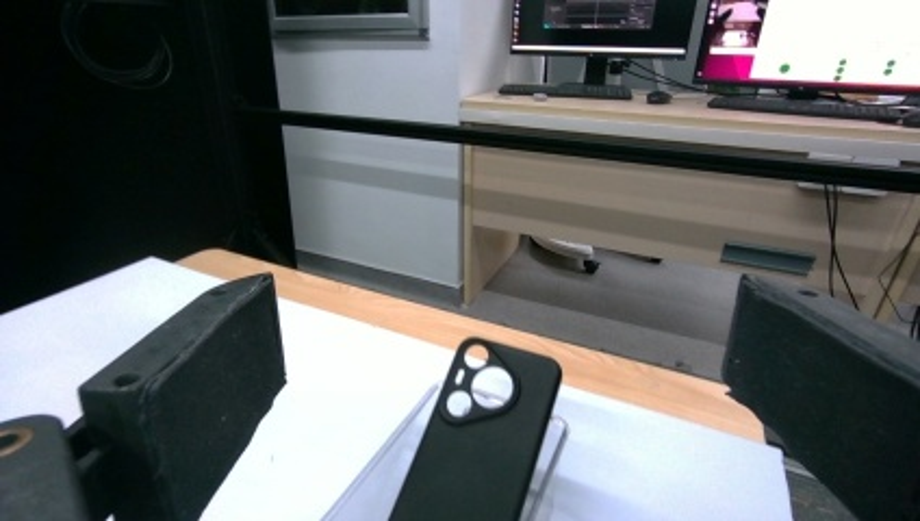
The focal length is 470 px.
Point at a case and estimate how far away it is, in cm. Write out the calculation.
Location: (484, 446)
Edge pixels: (429, 422), (537, 466)
Span in pixels = sqrt((537 - 429)^2 + (466 - 422)^2) = 117 px
True span ≈ 7.6 cm
Distance from the camera = focal length * true span / span in pixels = 470 * 7.6 / 117 = 30.5 cm
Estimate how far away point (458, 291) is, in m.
1.782
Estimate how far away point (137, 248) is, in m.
1.471
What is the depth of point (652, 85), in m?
1.802
